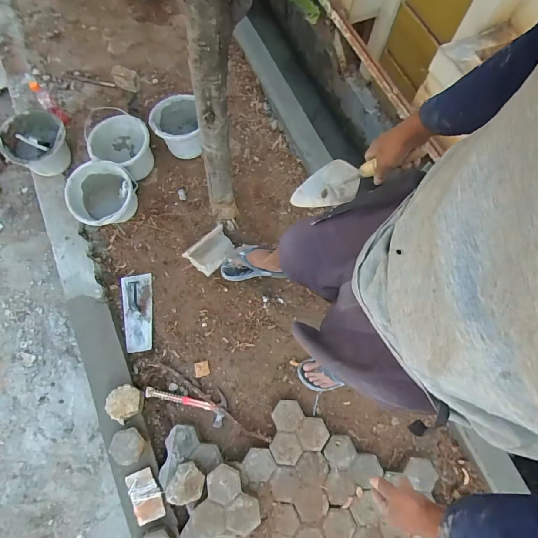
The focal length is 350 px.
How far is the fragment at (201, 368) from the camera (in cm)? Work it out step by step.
Edges: (202, 361), (202, 377)
Actual span ≈ 5.9 cm
Apparent span = 377 - 361 = 16 px
Distance = focal length × actual span / apparent span = 350 × 5.9 / 16 = 129.1 cm
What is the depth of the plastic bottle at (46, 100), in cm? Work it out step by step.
Edges: (29, 81), (67, 124)
Actual span ≈ 25.0 cm
Apparent span = √((67 - 29)² + (124 - 81)²) = 57 px
Distance = focal length × actual span / apparent span = 350 × 25.0 / 57 = 153.5 cm
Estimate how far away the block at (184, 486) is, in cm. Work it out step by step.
Edges: (185, 462), (185, 505)
Actual span ≈ 13.2 cm
Apparent span = 505 - 462 = 43 px
Distance = focal length × actual span / apparent span = 350 × 13.2 / 43 = 107.4 cm
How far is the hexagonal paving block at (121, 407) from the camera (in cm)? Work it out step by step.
Edges: (108, 415), (140, 390)
Actual span ≈ 13.2 cm
Apparent span = √((140 - 108)² + (415 - 390)²) = 41 px
Distance = focal length × actual span / apparent span = 350 × 13.2 / 41 = 112.7 cm
